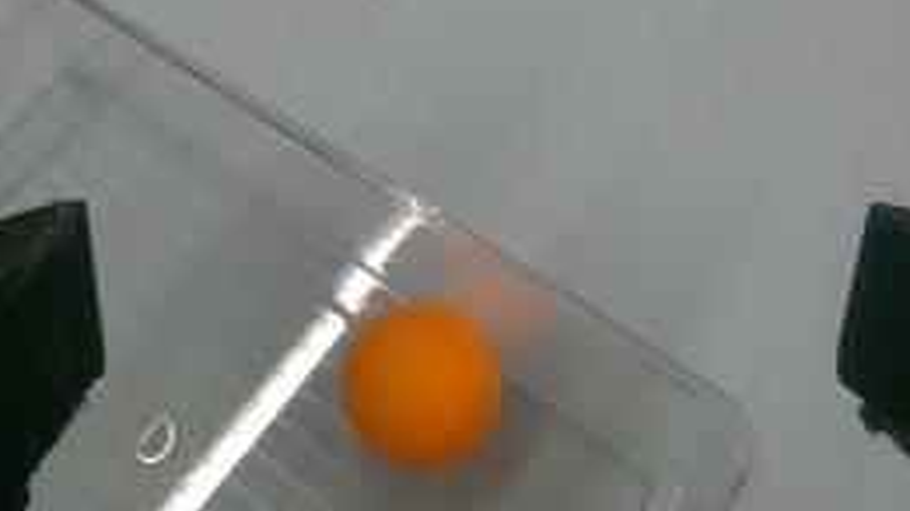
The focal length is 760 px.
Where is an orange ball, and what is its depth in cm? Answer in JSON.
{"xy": [421, 369], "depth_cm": 18.2}
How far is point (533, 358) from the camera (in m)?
0.217
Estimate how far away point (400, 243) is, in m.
0.239
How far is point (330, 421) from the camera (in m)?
0.217
